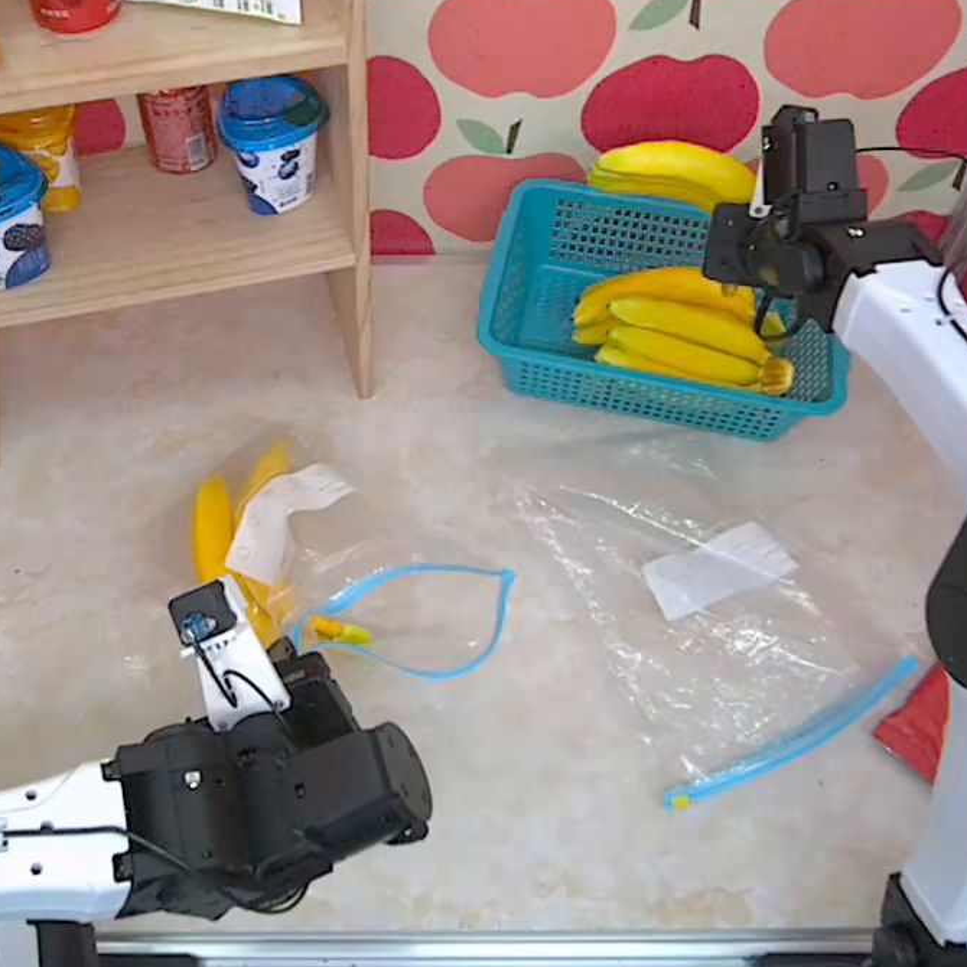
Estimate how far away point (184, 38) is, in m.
0.788
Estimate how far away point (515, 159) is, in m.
1.166
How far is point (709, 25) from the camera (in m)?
1.055
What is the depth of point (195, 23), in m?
0.798
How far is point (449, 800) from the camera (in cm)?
85.6
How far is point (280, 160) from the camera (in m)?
0.924
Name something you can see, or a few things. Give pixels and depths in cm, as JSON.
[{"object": "small red can", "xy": [179, 127], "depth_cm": 96.2}, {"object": "yellow yogurt cup", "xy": [45, 134], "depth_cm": 90.5}, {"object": "wooden shelf", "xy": [139, 241], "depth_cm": 97.4}]
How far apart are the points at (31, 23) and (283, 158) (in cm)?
23.5
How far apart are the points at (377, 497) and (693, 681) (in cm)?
33.7
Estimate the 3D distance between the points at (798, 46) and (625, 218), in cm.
24.2
